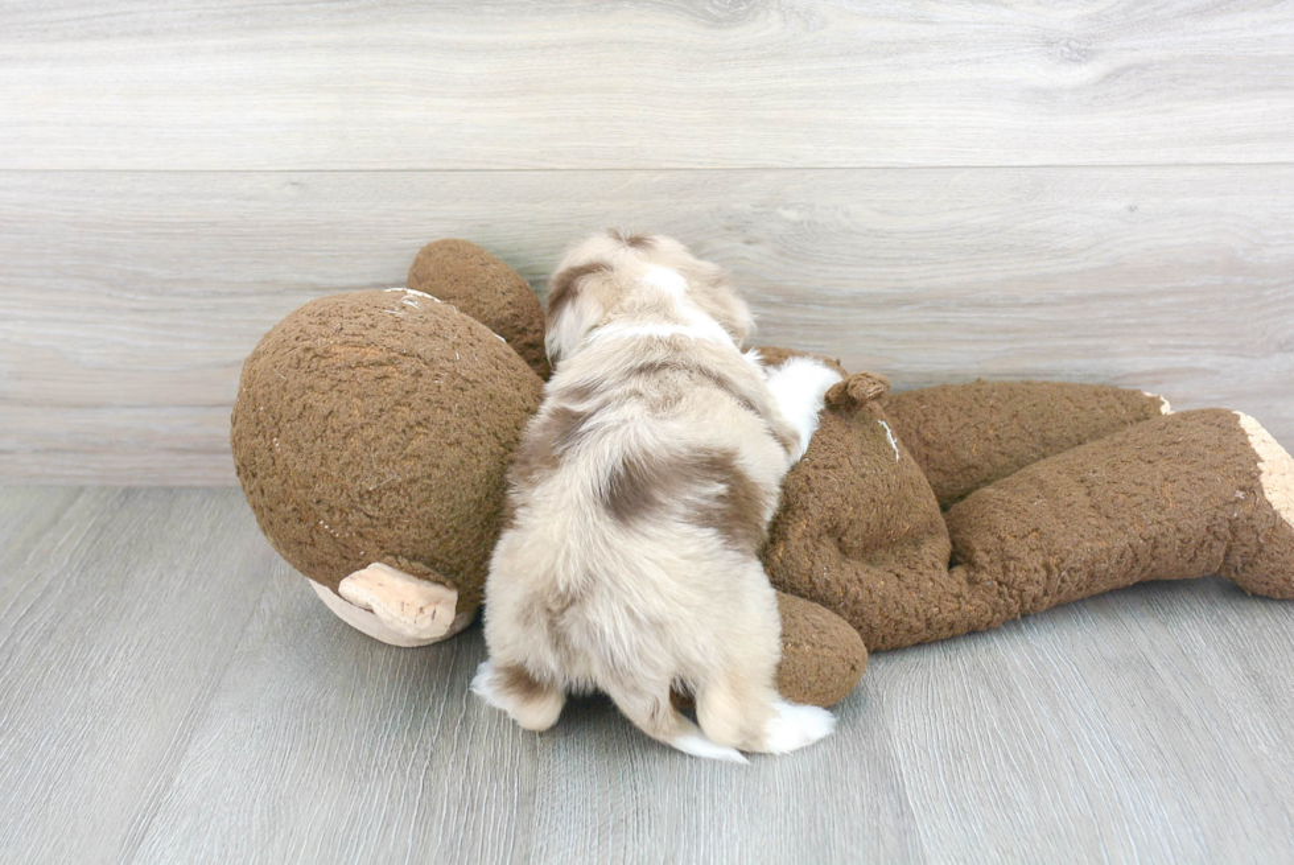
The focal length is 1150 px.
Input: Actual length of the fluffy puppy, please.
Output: 25.0 cm
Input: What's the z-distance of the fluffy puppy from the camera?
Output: 56.0 cm
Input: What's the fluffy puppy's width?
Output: 13.5 cm
